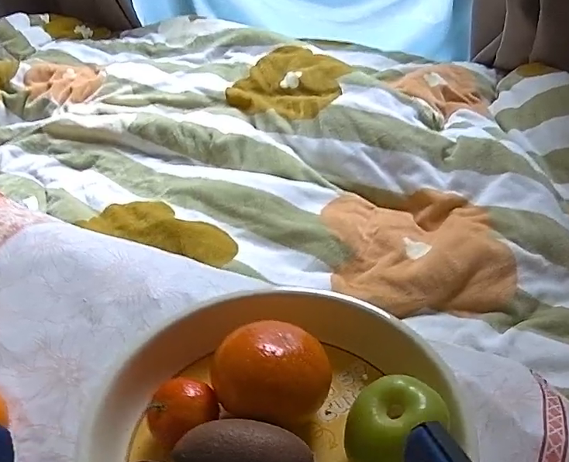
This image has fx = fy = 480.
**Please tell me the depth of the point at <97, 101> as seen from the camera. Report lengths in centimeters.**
Looks like 98.0cm.

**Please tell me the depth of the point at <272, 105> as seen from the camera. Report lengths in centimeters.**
Looks like 89.4cm.

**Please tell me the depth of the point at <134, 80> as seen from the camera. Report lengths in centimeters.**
Looks like 102.2cm.

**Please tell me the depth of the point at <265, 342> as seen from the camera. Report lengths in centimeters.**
Looks like 22.7cm.

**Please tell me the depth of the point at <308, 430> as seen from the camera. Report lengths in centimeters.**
Looks like 24.0cm.

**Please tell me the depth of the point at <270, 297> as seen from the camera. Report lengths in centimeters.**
Looks like 27.8cm.

